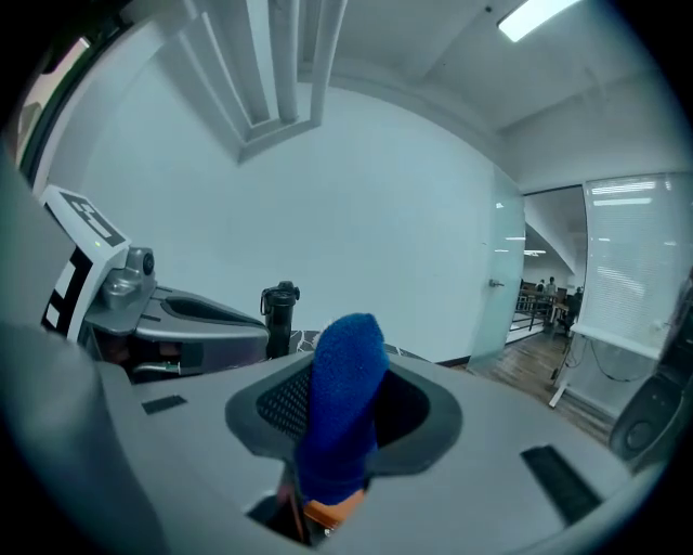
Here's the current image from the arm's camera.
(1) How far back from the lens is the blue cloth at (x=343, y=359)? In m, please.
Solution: 0.064 m
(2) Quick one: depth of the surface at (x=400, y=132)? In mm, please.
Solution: 1119 mm
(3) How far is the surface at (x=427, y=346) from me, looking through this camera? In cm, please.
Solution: 138.3 cm
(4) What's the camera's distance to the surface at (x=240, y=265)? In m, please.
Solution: 1.003 m
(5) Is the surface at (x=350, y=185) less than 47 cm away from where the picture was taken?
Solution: nope
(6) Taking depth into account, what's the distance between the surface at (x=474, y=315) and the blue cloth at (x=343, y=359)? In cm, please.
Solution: 201.2 cm
